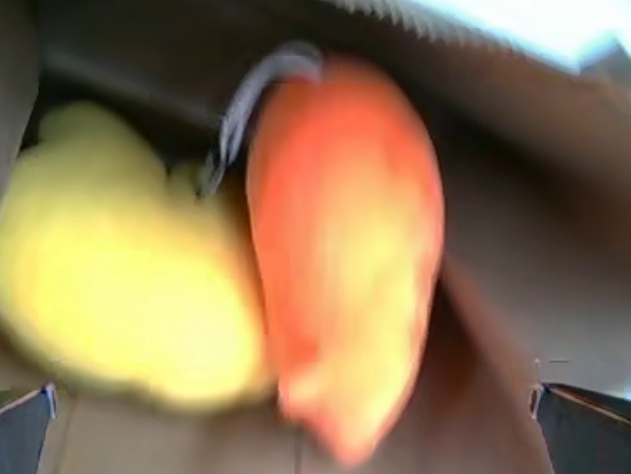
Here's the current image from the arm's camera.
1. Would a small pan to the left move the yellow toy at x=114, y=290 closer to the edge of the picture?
no
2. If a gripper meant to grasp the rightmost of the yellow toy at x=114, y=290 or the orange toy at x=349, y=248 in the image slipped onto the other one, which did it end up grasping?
the yellow toy
